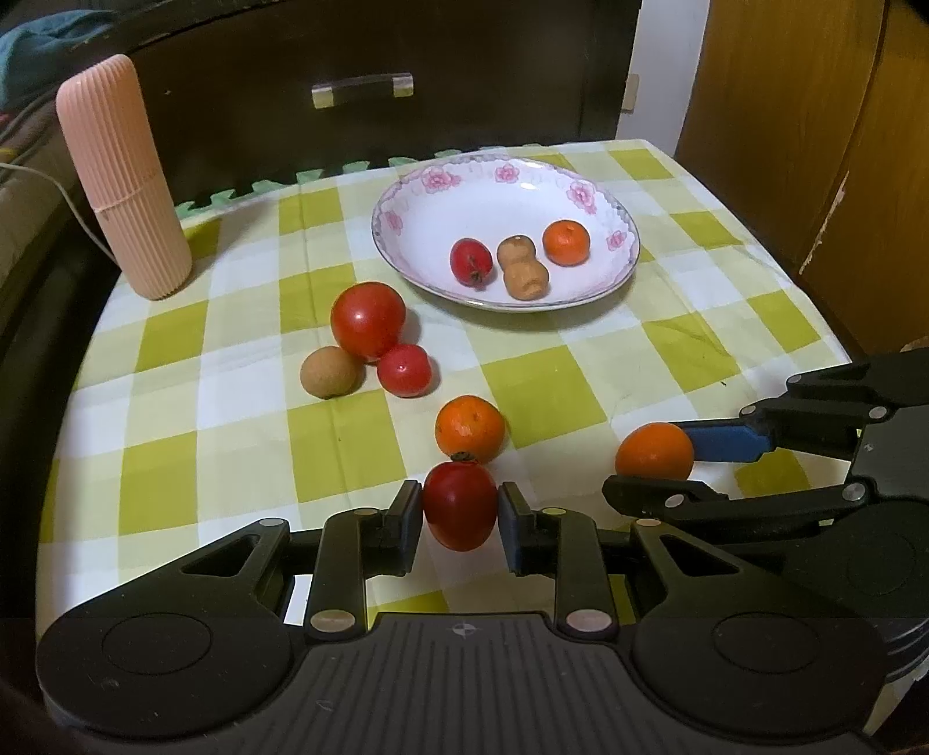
If someone denied that the small red tomato near (459, 504) is farther from the camera than the big tomato near (367, 320), would they be right or wrong? Answer: Right
Which way does the ribbed pink cylinder near (123, 178) slide in the picture if it's pulled away from the big tomato near (367, 320), right or left? Answer: Left
If the brown round fruit near (328, 372) tows the ribbed pink cylinder near (123, 178) behind it, which way is the pair heading in the image, right or left? Answer: Right
